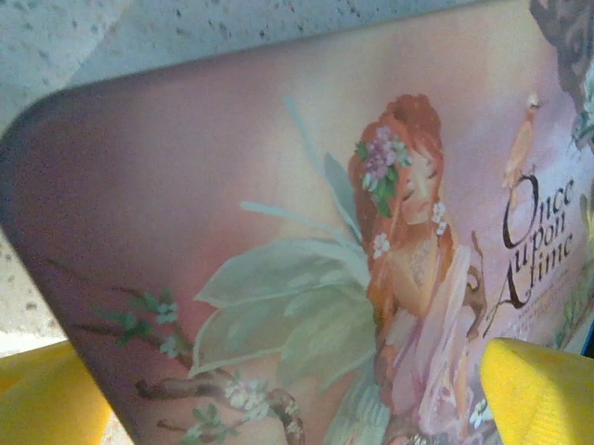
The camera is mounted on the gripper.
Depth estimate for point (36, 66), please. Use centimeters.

10.7 cm.

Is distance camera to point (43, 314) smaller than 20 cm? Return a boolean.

True

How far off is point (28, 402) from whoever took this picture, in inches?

2.5 in.

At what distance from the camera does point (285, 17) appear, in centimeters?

15.1 cm.

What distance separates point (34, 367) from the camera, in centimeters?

7.1 cm.

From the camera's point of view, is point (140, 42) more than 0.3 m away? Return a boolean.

False

